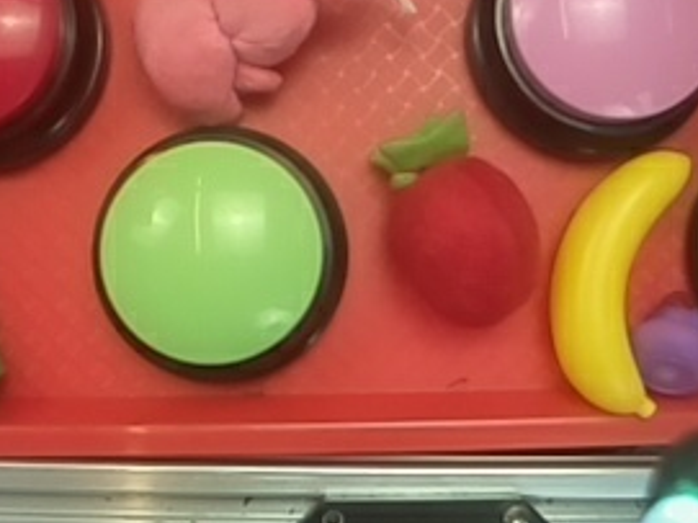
Tell me the distance from the camera to the point at (27, 130). Give it in centimetres. A rough figure will do. -> Around 29cm.
Give me the direct distance from the point at (513, 81) to the point at (197, 248). Give it in centimetres. A rough figure will do. -> Around 12cm.
How far into the scene is the point at (665, 315), counting from the camera in centimetres? A rough figure will do. -> Around 29cm.
Could you work out the distance between the point at (475, 119) and the point at (27, 130) in centimetres? A rough figure will do. -> Around 16cm.
Say the depth of the point at (490, 27). Give it in centimetres. A rough figure will do. -> Around 29cm.
